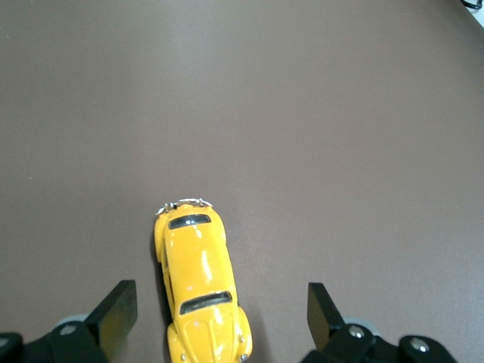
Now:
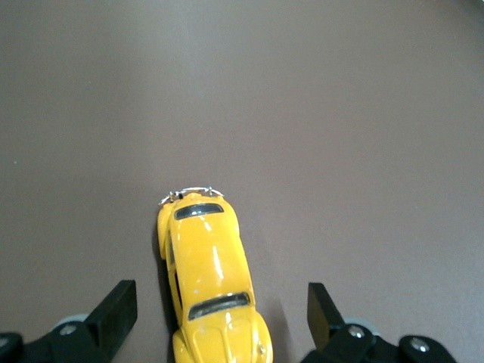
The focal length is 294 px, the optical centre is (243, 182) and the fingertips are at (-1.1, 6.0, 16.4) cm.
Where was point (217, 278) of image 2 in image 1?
[205, 279]
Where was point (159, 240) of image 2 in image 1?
[156, 246]
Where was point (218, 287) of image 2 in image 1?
[205, 287]
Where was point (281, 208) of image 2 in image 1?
[266, 215]
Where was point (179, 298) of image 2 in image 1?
[172, 296]
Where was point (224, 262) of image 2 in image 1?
[211, 265]
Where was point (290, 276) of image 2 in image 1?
[272, 276]
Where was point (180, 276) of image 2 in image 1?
[173, 277]
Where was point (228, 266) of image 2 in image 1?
[214, 268]
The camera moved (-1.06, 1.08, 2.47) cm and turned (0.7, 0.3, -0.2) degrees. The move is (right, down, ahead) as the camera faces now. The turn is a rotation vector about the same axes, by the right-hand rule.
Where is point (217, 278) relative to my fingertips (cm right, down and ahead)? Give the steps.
Same point in image 1: (205, 279)
Lens distortion: small
Without the rotation = (205, 279) rotated by (-0.7, -0.3, 0.2) degrees = (203, 283)
Shift in x = 203 − 217 = -14 px
Pixels from centre = 203 − 243 = -40 px
Depth = (focal length × move right − pixels from centre × move ahead) ÷ shift = (294 × (-1.06) − (-40) × 2.47) ÷ (-14) = (-311.64 − (-98.8)) ÷ (-14) = -212.84 ÷ (-14) = 15.2 cm
Right of the camera = (x − centre x) × depth ÷ focal length = (217 − 243) × 15.2 ÷ 294 = -1.3 cm
Down from the camera = (y − centre y) × depth ÷ focal length = (278 − 182) × 15.2 ÷ 294 = 5.0 cm
From the fingertips = (right, down, depth) − fingertips = (-1.3, 5.0, 15.2) − (-1.1, 6.0, 16.4) = (-0.2, -1.0, -1.2) cm
Between the fingers? maybe
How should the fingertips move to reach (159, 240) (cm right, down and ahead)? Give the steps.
Same point in image 1: (156, 246)
Lens distortion: small, but the shift is too small to rely on once the turn is undone
Depth ≈ 16.6 cm
Right of the camera = (x − centre x) × depth ÷ focal length = (159 − 243) × 16.6 ÷ 294 = -4.7 cm
Down from the camera = (y − centre y) × depth ÷ focal length = (240 − 182) × 16.6 ÷ 294 = 3.3 cm
From the fingertips = (right, down, depth) − fingertips = (-4.7, 3.3, 16.6) − (-1.1, 6.0, 16.4) = (-3.6, -2.7, 0.2) cm
Between the fingers? no
